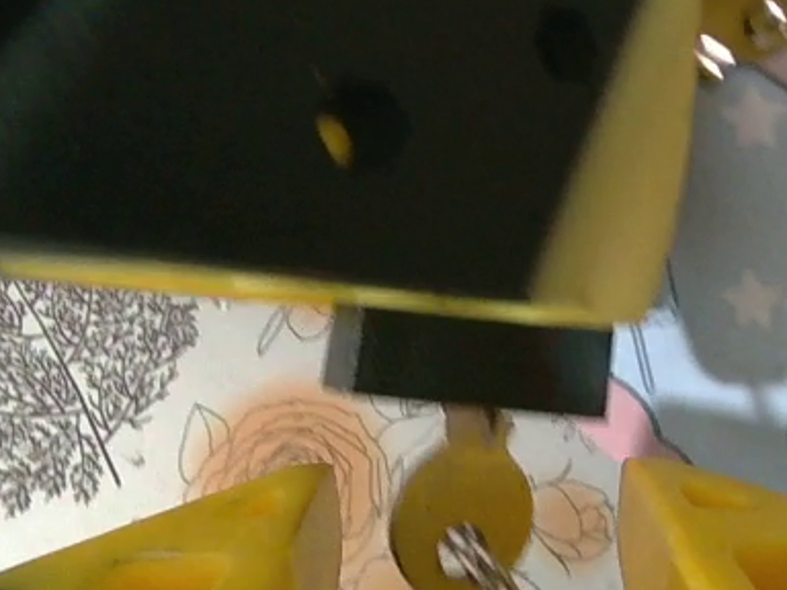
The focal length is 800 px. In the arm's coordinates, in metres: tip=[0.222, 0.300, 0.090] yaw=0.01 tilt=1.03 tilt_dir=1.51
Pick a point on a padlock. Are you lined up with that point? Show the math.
Padlock: at (466, 363)
Where the gripper would land if it went straight down: (481, 502)
Gap right in the image ≈ -0.004 m
Gap up in the image ≈ 0.008 m
Image right, in the arm's axes = (cos(yaw), sin(yaw)) = (cos(0.01), sin(0.01)) = (1.000, 0.010)
Image up, in the arm's axes = (-sin(yaw), cos(yaw)) = (-0.010, 1.000)
Move = gap right · image right + gap up · image up = -0.004 · (1.000, 0.010) + 0.008 · (-0.010, 1.000) = (-0.004, 0.008) m
Goal = tip + move = (0.222, 0.300) + (-0.004, 0.008) = (0.218, 0.308) m
Distance to move = √((-0.004)² + 0.008²) = 0.009 m
Lined up (within 0.02 m)? 0.009 < 0.02, so yes
